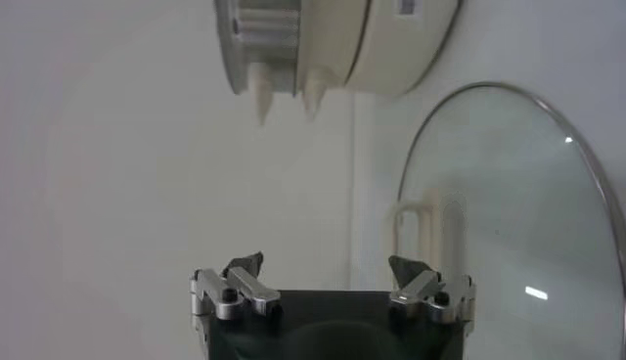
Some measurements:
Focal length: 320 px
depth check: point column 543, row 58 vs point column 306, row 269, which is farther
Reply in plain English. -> Point column 306, row 269 is farther.
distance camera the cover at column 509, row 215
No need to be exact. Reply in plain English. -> Roughly 238 millimetres.
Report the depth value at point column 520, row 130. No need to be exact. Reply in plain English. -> That's 227 millimetres.
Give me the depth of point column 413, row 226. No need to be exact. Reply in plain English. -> I'd say 394 millimetres.
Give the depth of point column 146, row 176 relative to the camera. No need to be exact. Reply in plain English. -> That's 663 millimetres.
